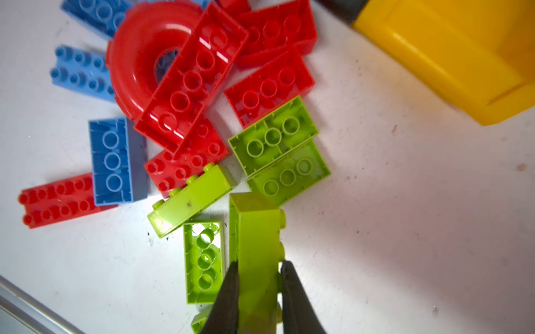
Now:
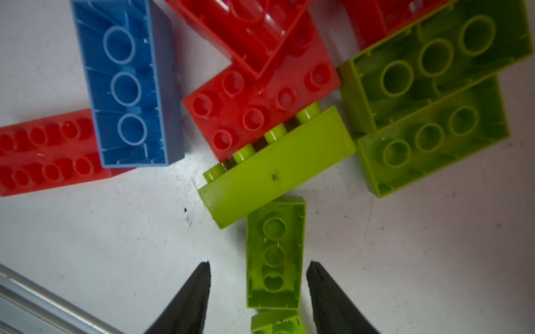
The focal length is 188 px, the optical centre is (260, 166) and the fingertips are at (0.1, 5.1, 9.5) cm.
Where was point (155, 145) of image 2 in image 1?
[127, 191]
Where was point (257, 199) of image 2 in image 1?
[179, 218]
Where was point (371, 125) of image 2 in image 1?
[245, 172]
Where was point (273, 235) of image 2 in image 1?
[201, 246]
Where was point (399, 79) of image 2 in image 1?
[259, 147]
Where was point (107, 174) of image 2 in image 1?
[97, 210]
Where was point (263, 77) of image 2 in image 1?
[178, 153]
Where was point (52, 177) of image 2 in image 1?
[64, 213]
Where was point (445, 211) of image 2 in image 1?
[319, 224]
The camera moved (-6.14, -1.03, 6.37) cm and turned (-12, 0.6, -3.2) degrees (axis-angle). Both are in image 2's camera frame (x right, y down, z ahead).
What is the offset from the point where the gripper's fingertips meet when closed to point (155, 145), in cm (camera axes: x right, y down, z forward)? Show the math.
Match in image 1: (127, 191)
Lens distortion: small
Without the rotation = (127, 191) rotated by (12, -0.6, 3.2) degrees = (124, 144)
Disparity in x = 124 - 155 = -31 px
Pixels from centre = 124 - 260 = -136 px
Depth = (focal length × move right - pixels from centre × move ahead) / disparity = (188 × (-6.14) - (-136) × 6.37) / (-31) = (-1154.32 - (-866.32)) / (-31) = -288 / (-31) = 9.3 cm
Right of the camera = (x - centre x) × depth / focal length = (155 - 260) × 9.3 / 188 = -5.2 cm
Down from the camera = (y - centre y) × depth / focal length = (145 - 166) × 9.3 / 188 = -1.0 cm
Offset = (right, down, depth) - fingertips = (-5.2, -1.0, 9.3) - (0.1, 5.1, 9.5) = (-5.3, -6.1, -0.2) cm
Between the fingers? no
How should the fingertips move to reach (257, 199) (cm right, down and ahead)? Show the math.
Match in image 1: (179, 218)
Lens distortion: small
Without the rotation = (179, 218) rotated by (12, -0.6, 3.2) degrees = (178, 173)
Disparity in x = 178 - 257 = -79 px
Pixels from centre = 178 - 260 = -82 px
Depth = (focal length × move right - pixels from centre × move ahead) / disparity = (188 × (-6.14) - (-82) × 6.37) / (-79) = (-1154.32 - (-522.34)) / (-79) = -631.98 / (-79) = 8.0 cm
Right of the camera = (x - centre x) × depth / focal length = (257 - 260) × 8.0 / 188 = -0.1 cm
Down from the camera = (y - centre y) × depth / focal length = (199 - 166) × 8.0 / 188 = 1.4 cm
Offset = (right, down, depth) - fingertips = (-0.1, 1.4, 8.0) - (0.1, 5.1, 9.5) = (-0.2, -3.7, -1.5) cm
Between the fingers? no
